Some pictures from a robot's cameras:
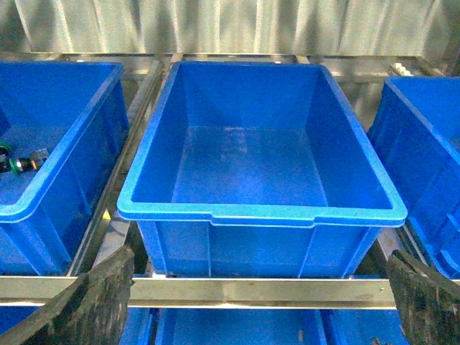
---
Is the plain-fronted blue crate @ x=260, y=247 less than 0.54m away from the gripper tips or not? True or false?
true
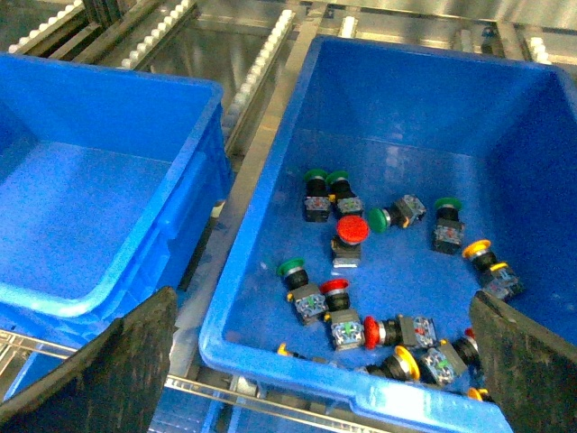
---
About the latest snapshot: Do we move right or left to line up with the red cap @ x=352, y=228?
right
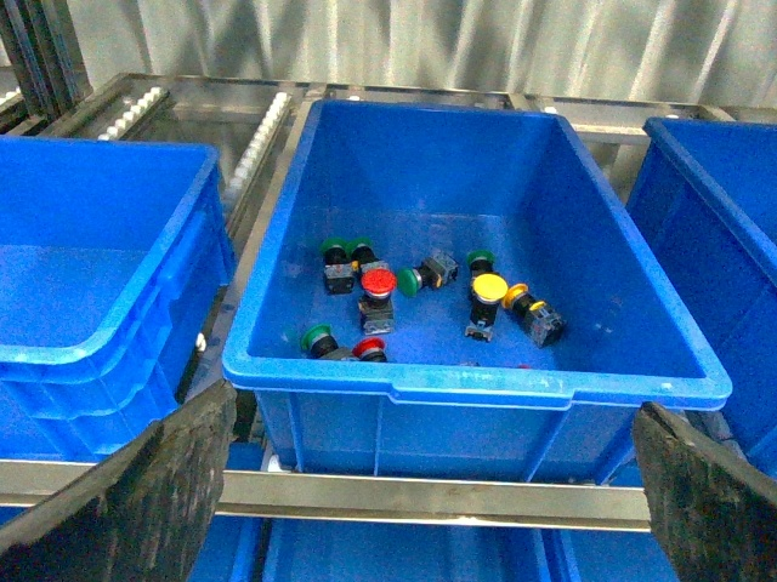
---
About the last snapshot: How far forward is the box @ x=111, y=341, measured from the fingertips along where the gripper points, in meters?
roughly 0.217m
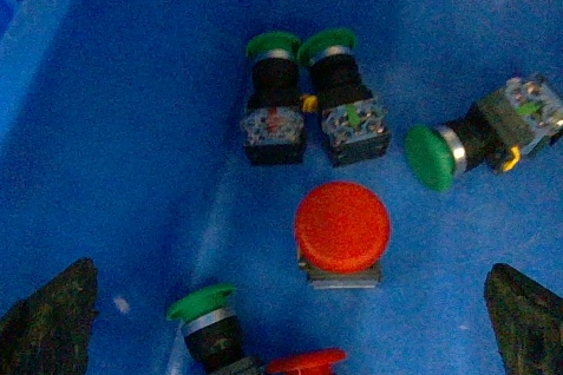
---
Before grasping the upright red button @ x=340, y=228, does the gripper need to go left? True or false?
false
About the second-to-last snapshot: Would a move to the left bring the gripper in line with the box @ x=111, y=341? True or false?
true
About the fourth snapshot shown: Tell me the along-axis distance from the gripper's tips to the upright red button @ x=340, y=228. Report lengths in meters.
roughly 0.083m
